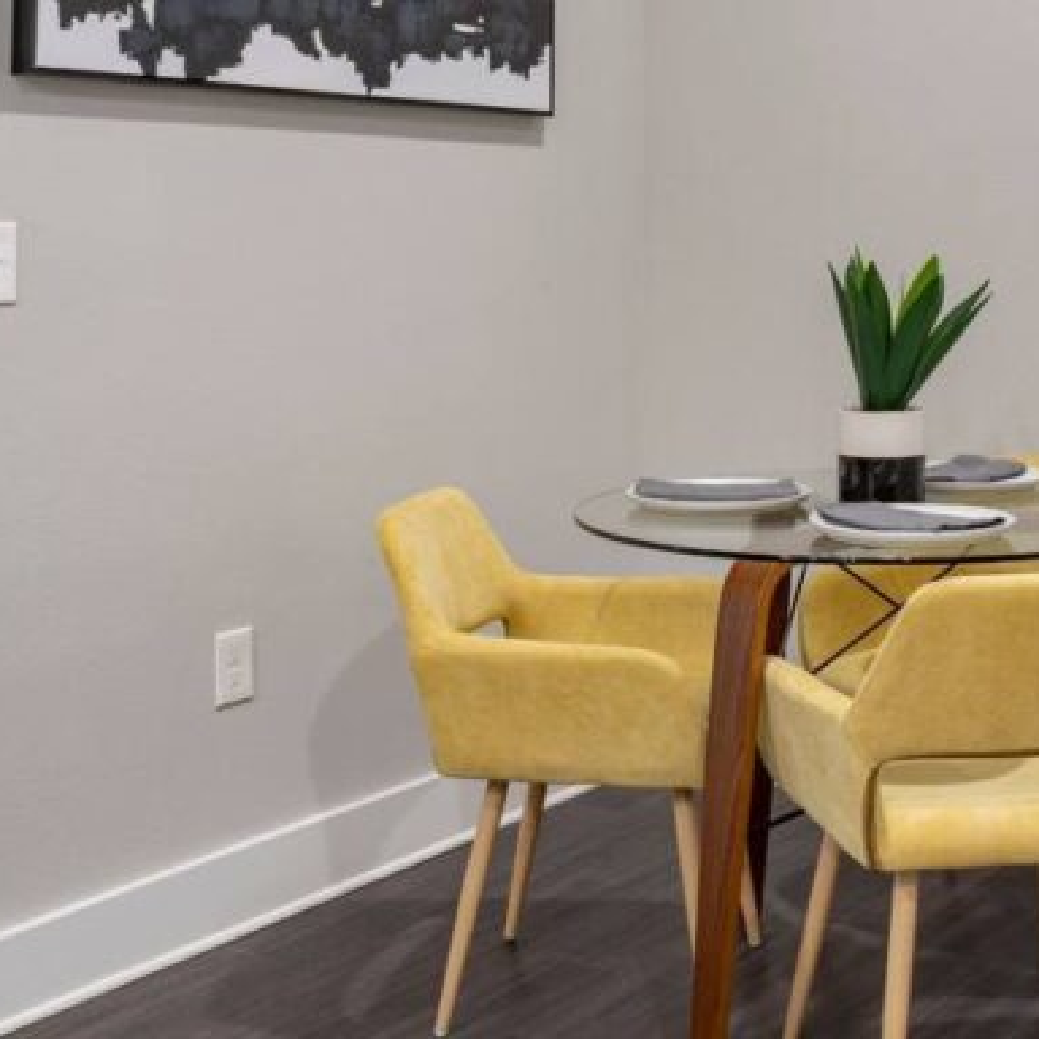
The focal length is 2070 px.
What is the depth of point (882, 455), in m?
2.912
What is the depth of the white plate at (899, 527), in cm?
258.4
